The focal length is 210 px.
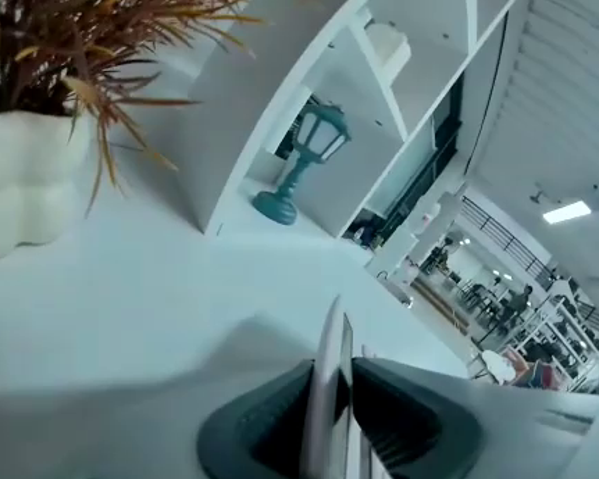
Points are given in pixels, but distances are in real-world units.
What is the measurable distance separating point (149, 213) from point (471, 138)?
12.959 feet

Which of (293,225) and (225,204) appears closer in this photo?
(225,204)

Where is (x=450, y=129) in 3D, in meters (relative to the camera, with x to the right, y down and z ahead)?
(2.075, -1.617, 2.356)

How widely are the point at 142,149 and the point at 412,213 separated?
2.587 m

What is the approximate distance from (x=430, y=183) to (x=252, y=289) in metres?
4.056

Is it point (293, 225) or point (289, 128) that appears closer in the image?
point (293, 225)

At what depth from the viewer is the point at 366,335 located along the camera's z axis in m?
0.199

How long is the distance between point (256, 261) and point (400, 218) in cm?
331.4

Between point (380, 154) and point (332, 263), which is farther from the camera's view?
point (380, 154)

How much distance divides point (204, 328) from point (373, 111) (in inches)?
15.10

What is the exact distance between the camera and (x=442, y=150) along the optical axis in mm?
2494

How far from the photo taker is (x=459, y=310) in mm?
4042

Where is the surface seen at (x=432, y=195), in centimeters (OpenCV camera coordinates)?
(239.8, -86.0, 334.2)

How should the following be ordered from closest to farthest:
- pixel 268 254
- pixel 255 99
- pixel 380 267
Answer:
pixel 255 99
pixel 268 254
pixel 380 267

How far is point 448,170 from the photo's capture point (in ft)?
10.515

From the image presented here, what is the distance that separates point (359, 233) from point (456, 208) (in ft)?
7.663

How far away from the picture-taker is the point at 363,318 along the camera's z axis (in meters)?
0.227

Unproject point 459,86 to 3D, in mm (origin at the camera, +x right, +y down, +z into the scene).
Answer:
(1691, -1764, 1666)

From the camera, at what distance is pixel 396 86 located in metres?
0.352

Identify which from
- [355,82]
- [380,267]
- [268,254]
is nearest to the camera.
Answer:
[268,254]

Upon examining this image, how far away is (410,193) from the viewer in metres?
2.817

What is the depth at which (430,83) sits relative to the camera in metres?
0.320

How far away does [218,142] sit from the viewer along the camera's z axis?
8.11 inches
